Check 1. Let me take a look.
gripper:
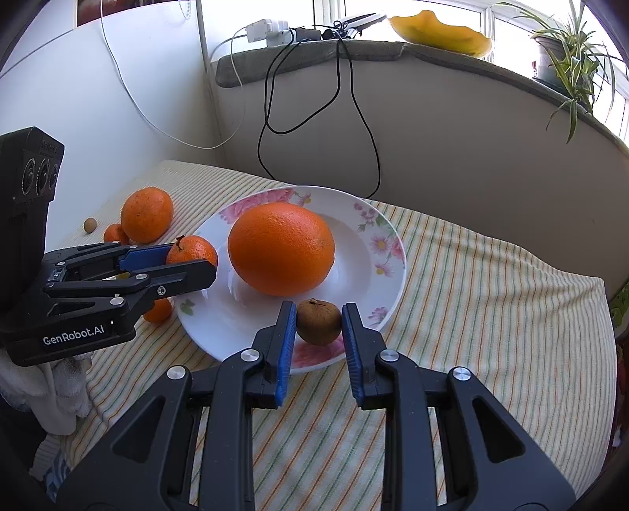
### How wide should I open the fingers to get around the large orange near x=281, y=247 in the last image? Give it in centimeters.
7.1 centimetres.

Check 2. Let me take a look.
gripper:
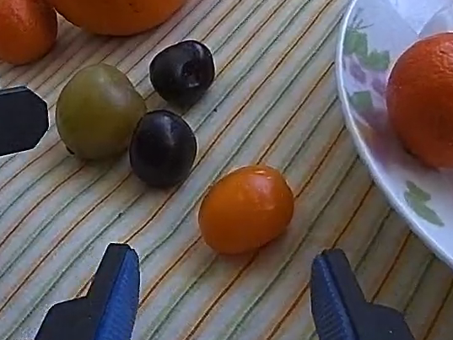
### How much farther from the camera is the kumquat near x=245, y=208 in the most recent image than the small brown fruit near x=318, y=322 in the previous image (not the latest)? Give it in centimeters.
2.8 centimetres.

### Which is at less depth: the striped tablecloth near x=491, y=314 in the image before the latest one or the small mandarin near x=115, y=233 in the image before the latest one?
The striped tablecloth.

